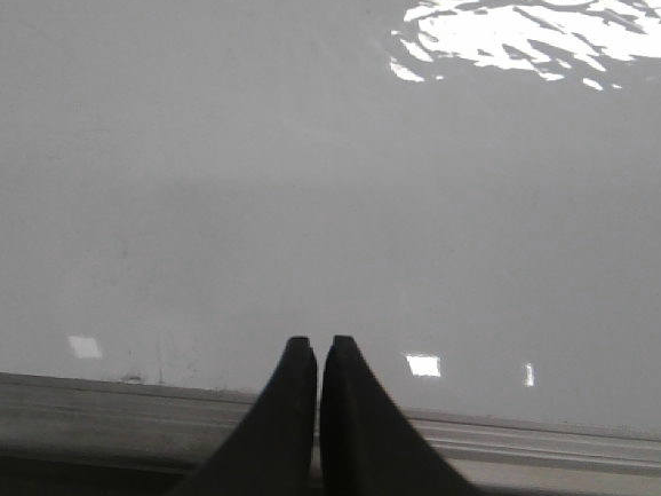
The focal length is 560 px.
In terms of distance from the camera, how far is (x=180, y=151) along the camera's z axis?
6.66 inches

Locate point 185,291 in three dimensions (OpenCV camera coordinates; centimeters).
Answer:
(-4.2, 1.3, 16.4)

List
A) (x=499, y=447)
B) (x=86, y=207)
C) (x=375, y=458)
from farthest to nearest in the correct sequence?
(x=86, y=207)
(x=499, y=447)
(x=375, y=458)

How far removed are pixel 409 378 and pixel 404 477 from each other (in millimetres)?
89

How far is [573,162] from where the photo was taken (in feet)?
0.526

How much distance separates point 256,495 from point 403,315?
0.324ft

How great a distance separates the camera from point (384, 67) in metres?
0.167

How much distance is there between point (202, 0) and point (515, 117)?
10.3cm

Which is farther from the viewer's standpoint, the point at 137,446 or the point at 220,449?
the point at 137,446

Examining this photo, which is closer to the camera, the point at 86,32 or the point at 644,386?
the point at 644,386

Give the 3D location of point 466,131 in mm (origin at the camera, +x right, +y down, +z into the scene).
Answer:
(40, -34, 164)

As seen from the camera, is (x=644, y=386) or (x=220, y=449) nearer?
(x=220, y=449)

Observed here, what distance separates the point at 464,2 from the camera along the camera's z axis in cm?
16.8

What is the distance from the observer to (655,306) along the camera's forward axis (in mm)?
155

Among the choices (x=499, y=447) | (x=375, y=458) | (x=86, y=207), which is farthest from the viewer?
(x=86, y=207)

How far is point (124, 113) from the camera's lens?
17.2cm

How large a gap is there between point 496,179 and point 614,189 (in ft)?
0.105

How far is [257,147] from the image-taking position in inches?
6.60

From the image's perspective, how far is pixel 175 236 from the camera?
0.166m

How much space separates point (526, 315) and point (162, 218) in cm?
10.8

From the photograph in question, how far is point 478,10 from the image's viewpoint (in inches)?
6.58

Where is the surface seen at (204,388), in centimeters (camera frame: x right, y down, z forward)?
(-3.6, 3.9, 16.0)
